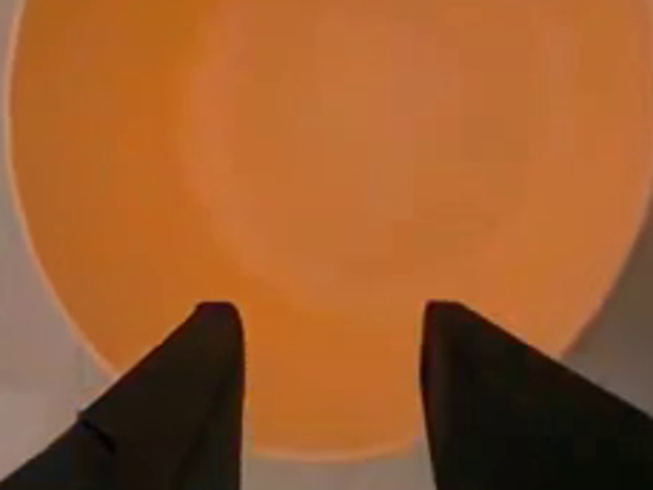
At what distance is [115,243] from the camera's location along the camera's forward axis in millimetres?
263

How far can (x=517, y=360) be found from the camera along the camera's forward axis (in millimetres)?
91

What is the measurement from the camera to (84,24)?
25.5cm

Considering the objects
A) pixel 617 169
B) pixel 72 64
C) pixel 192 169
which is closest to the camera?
pixel 617 169

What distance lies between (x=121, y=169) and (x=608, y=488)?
0.731 ft

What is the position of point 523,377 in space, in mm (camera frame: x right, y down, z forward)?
(18, 12, 86)

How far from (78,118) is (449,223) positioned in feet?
0.362

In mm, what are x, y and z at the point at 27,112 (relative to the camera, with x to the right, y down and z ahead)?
(-83, -37, 249)

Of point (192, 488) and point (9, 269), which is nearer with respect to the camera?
point (192, 488)

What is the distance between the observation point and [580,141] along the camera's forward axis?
0.241 metres

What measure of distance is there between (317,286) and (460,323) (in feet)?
0.591

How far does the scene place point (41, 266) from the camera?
0.807 feet

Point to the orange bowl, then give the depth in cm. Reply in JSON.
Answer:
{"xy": [340, 61], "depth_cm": 27.4}

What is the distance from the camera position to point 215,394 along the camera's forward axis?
8.0 centimetres

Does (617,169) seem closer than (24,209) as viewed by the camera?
Yes

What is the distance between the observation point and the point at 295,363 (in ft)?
0.827

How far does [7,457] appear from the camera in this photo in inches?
13.49

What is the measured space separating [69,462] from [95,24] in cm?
21.2
